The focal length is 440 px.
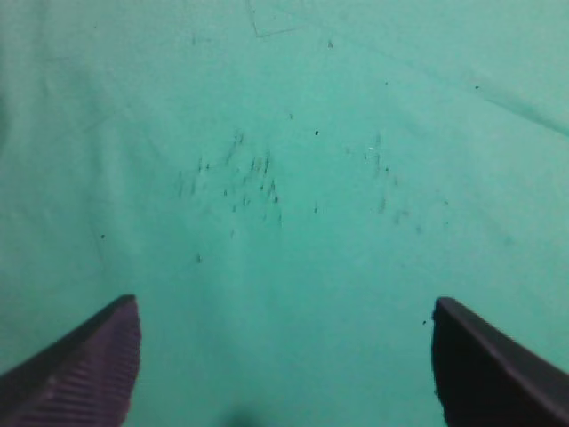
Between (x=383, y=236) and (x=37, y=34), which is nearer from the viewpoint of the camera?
(x=383, y=236)

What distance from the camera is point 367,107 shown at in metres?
0.246

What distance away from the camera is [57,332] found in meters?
0.225

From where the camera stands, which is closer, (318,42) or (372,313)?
(372,313)

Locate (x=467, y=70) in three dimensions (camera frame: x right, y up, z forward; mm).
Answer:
(102, 72, 249)

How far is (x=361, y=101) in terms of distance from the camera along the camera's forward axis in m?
0.247

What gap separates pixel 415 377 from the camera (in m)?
0.215

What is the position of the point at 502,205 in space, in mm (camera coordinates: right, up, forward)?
(114, -4, 233)

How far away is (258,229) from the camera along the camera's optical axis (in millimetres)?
233

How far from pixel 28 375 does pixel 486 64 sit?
25.7 centimetres

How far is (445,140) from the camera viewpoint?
0.241 m

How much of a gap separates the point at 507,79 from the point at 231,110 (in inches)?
6.14

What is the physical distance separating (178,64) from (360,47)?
106 millimetres

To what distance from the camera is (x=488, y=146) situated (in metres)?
0.239

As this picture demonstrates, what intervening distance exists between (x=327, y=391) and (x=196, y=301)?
79mm

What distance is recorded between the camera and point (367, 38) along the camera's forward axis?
0.255 m

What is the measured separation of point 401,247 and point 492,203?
0.178 ft

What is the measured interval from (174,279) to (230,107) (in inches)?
3.94

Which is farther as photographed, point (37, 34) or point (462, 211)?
point (37, 34)

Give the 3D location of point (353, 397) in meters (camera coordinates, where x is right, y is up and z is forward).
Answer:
(0.033, -0.097, 0.214)

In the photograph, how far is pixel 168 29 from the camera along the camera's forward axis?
25.9 centimetres
